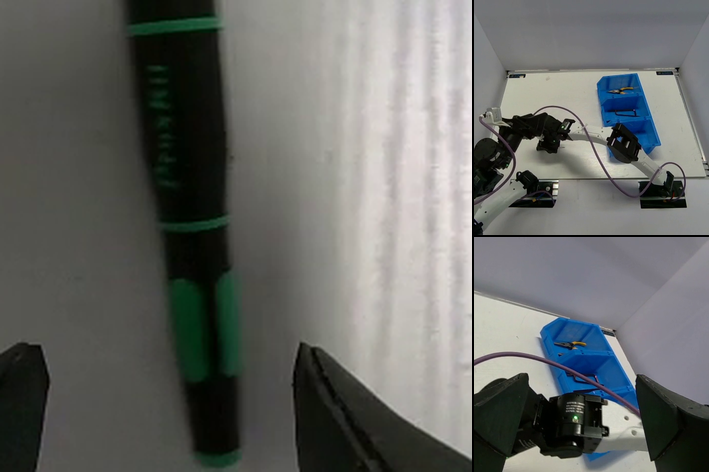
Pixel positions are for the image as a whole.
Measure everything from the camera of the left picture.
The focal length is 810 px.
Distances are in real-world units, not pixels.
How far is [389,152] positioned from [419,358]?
0.042 meters

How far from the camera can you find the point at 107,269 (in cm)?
16.1

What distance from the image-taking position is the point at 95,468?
169mm

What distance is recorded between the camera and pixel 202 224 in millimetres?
148

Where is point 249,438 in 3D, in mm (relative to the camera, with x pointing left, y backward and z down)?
(-3, -167, 42)

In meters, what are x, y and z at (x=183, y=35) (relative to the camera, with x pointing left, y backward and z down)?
(0.009, -0.141, -0.035)

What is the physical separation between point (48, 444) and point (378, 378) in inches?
2.80

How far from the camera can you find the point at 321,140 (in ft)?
0.510

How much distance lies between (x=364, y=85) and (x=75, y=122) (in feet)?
0.183

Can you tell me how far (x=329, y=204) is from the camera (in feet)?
0.517

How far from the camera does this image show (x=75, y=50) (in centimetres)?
15.4

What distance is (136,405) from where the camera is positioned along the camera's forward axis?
16.6 cm

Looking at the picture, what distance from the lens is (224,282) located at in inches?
6.04

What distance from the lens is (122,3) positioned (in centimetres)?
15.2

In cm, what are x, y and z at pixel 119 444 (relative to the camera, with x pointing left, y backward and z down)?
(2.5, -16.8, 4.4)

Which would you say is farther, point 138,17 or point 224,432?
point 224,432

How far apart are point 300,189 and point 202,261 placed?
24mm

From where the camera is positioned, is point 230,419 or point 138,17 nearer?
point 138,17

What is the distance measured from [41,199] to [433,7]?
83 millimetres

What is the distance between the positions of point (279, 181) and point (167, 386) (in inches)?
1.90

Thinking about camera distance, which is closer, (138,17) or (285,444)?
(138,17)
